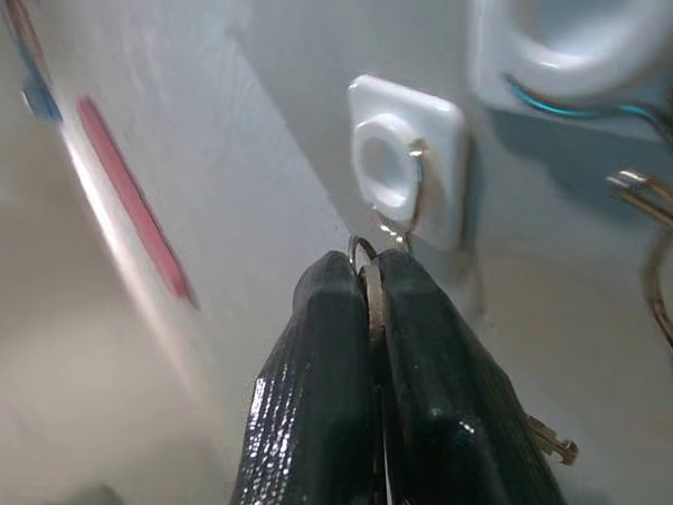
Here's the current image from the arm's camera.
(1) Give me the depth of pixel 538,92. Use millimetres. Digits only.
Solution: 72
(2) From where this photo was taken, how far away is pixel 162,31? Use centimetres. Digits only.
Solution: 24.7
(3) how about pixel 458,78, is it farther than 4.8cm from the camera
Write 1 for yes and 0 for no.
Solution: 1
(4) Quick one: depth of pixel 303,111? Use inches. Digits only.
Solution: 6.1
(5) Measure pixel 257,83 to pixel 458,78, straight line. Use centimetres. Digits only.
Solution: 10.6
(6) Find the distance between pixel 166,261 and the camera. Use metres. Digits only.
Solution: 0.544
